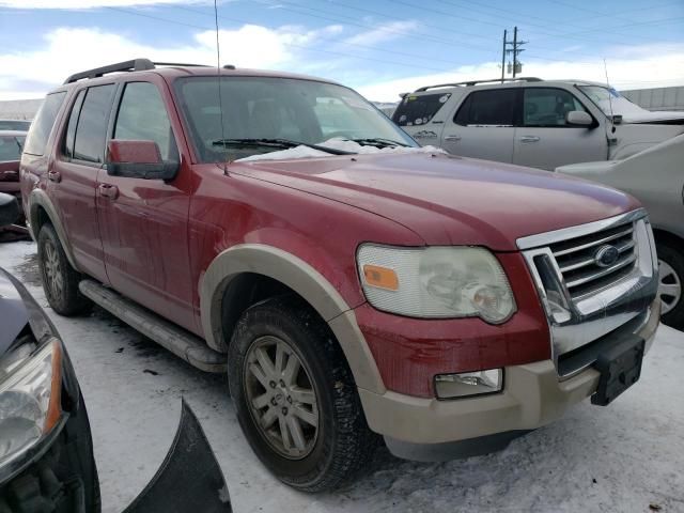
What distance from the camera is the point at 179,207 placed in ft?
9.09

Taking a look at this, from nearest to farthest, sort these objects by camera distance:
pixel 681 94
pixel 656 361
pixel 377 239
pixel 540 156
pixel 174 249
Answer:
pixel 377 239 < pixel 174 249 < pixel 656 361 < pixel 540 156 < pixel 681 94

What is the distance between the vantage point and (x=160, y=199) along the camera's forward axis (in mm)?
2912

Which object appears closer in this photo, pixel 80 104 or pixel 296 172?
pixel 296 172

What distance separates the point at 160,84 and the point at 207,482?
2.22 meters

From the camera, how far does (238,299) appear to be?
8.56ft

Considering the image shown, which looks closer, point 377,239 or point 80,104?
point 377,239

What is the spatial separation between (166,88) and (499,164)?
1.87 m

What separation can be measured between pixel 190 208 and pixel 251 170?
36 cm

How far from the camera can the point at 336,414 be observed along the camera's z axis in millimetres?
2080

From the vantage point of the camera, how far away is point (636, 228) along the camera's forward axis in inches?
101

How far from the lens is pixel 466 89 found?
8.56 meters

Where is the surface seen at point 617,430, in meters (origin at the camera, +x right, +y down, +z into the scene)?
(1.37, 0.86, 2.82)

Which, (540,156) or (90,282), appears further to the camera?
(540,156)

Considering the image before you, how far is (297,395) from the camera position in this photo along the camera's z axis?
7.42 ft

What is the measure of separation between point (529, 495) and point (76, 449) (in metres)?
1.75

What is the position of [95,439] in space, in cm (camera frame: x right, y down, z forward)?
(-120, 90, 277)

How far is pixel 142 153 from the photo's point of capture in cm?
276

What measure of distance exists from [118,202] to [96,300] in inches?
34.1

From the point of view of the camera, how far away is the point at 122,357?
379 centimetres

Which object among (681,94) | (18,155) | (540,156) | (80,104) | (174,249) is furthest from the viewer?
(681,94)

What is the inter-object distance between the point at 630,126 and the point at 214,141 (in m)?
5.89

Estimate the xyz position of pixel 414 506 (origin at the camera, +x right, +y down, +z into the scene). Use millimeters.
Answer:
(291, 1005, 2283)
